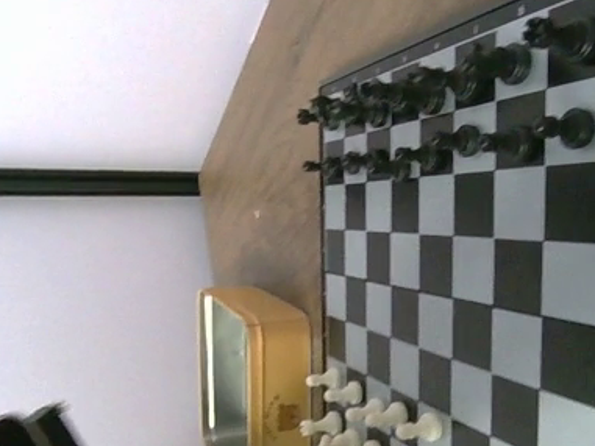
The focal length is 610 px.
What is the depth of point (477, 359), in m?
0.302
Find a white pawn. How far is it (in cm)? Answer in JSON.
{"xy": [328, 424], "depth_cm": 44.7}
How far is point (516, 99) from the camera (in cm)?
26.7
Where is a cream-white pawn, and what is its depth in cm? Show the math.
Position in the image: (427, 431)
Opposite edges: (397, 426), (442, 426)
Span in pixels = 442 − 397 = 45 px
True span ≈ 2.5 cm
Depth = focal length × true span / span in pixels = 610 × 2.5 / 45 = 33.9 cm
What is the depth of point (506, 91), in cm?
27.2
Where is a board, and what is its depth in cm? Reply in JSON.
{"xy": [495, 279], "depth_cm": 28.7}
